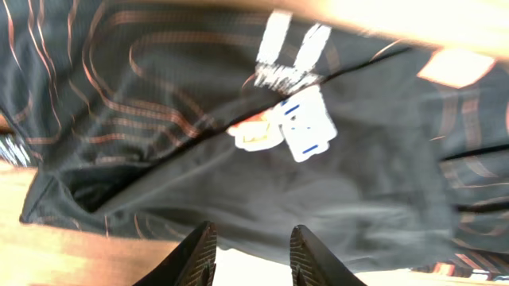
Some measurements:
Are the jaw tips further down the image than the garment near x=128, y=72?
Yes.
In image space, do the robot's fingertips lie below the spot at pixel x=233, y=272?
No.
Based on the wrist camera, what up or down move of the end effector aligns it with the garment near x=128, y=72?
Up by 2 in.
